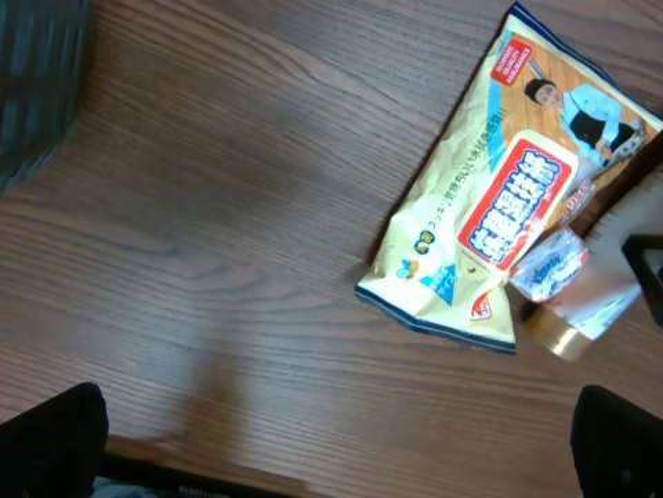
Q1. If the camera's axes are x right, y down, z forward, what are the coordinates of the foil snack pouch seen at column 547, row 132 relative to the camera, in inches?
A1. 6.0, -3.3, 12.7

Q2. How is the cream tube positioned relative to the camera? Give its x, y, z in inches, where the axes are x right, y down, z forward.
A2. 9.7, -1.2, 13.4

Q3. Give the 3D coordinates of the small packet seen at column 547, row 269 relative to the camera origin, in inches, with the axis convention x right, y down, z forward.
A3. 6.4, 0.6, 13.4

